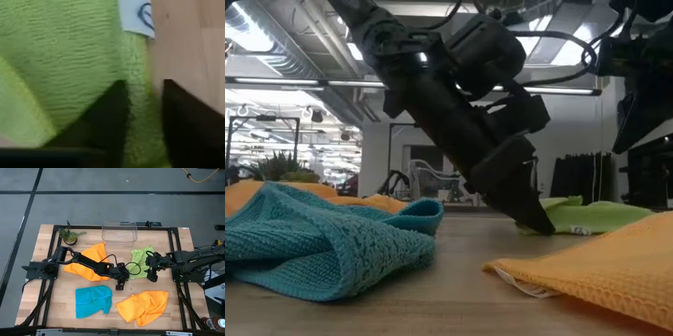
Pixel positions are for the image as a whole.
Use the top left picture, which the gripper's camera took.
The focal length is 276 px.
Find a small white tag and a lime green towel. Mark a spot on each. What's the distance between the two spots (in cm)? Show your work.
Small white tag: pixel (135, 16), depth ≈ 11.0 cm
Lime green towel: pixel (7, 19), depth ≈ 12.0 cm
Gap in the image plane ≈ 5.5 cm
Depth gap = 12.0 - 11.0 = 1.0 cm
Distance = √(gap in the image plane² + depth gap²) = √(5.5² + 1.0²) = 5.6 cm
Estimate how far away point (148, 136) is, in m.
0.096
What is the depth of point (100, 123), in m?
0.069
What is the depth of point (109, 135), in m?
0.065
